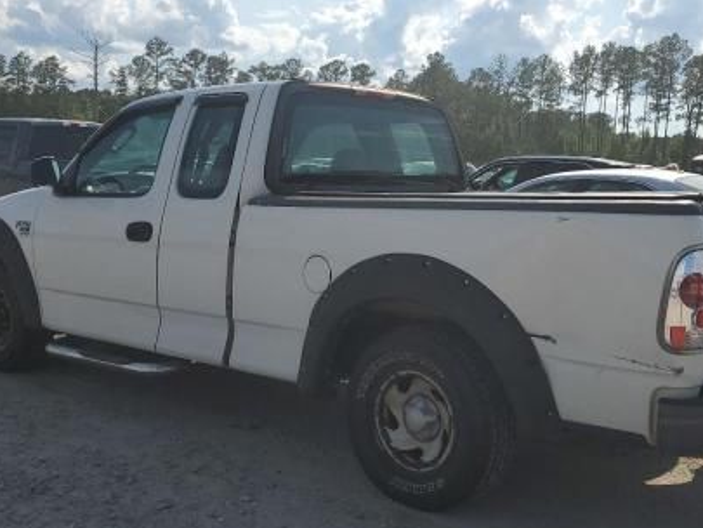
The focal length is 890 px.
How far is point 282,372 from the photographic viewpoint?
14.8 feet

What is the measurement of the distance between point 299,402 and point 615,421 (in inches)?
117

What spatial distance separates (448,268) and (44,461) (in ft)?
8.27

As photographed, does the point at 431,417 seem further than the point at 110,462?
No

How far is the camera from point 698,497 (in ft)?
14.2

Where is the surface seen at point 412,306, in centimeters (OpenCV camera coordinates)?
(27, 19, 396)

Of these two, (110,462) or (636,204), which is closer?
(636,204)

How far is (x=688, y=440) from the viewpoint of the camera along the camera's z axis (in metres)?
3.15

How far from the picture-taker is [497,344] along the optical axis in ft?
11.8

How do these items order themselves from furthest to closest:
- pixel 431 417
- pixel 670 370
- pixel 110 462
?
pixel 110 462 > pixel 431 417 > pixel 670 370

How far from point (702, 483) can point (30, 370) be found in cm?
463

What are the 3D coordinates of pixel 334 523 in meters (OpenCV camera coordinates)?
(-0.08, 1.18, 4.01)

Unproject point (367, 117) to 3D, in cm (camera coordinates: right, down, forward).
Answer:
(10, -87, 534)

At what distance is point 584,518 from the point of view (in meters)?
4.09

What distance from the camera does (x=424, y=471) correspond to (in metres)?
4.01

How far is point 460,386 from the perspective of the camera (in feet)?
12.3

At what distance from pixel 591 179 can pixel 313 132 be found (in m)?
5.45

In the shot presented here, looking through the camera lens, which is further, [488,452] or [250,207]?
[250,207]

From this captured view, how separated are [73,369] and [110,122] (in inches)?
78.2

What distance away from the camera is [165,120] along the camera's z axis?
542cm

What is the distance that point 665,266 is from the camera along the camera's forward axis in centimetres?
313

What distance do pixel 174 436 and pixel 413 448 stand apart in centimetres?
175

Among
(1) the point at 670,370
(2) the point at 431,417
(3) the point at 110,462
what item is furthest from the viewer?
(3) the point at 110,462
